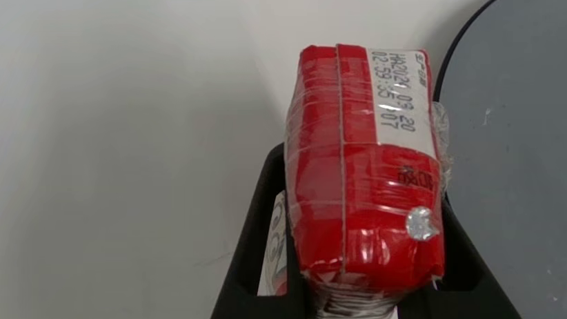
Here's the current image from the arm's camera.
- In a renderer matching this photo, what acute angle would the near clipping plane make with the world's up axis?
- 65°
